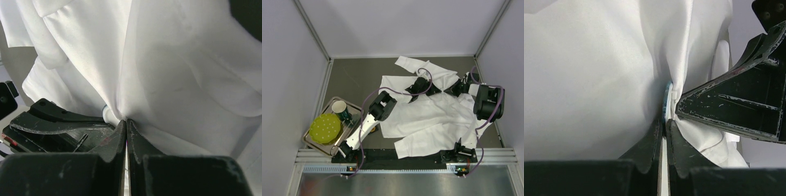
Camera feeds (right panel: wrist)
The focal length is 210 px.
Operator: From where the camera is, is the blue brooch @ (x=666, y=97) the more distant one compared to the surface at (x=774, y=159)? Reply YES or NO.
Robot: NO
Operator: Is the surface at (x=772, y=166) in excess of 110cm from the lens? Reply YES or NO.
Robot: NO
